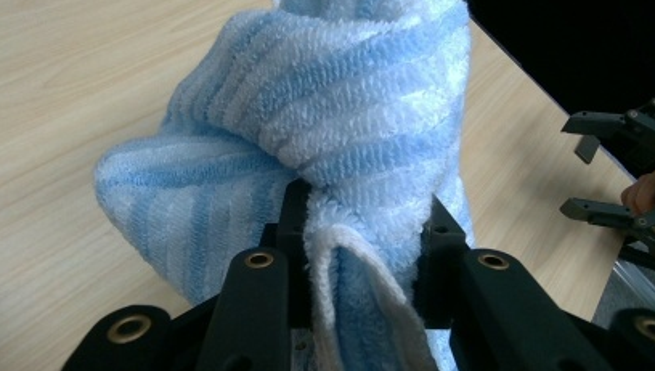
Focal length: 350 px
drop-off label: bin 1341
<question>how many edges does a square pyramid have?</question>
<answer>8 edges</answer>
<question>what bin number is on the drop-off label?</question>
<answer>1341</answer>
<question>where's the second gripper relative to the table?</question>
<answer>by its right edge</answer>
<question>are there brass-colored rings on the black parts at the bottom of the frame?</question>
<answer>Yes, several brass-colored rings are visible on them.</answer>
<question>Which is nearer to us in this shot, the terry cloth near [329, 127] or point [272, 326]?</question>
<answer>Point [272, 326] is closest.</answer>
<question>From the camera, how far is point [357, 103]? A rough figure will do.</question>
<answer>3 in from the camera.</answer>
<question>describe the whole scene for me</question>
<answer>A black gripper in the foreground is pinching a blue and white striped towel above a light wood-look surface. At the right edge, part of another black gripper is visible with a bit of a person's hand next to it. The area beyond the surface at top right is very dark.</answer>
